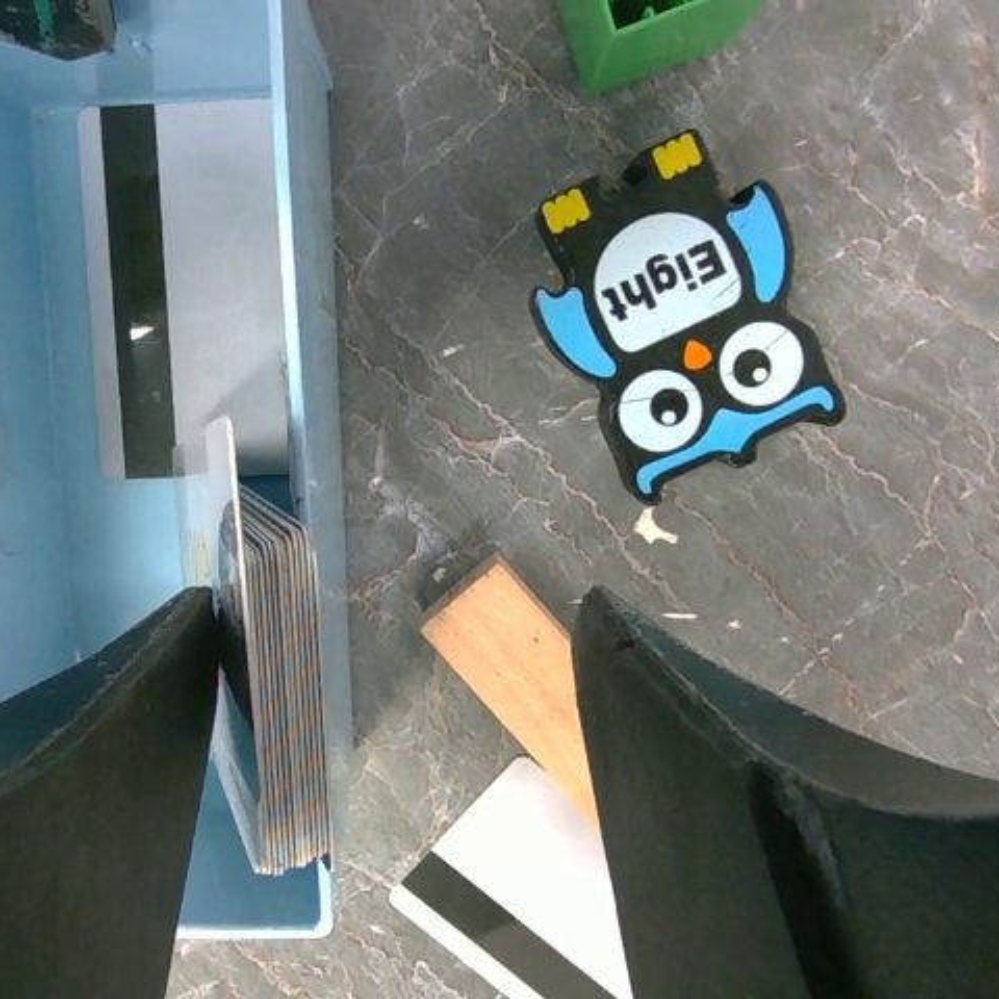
the plain wooden block seen at (492, 629) sideways correction: 21 mm right
the plain wooden block seen at (492, 629) forward separation from the gripper tips along the gripper's pointing direction: 26 mm
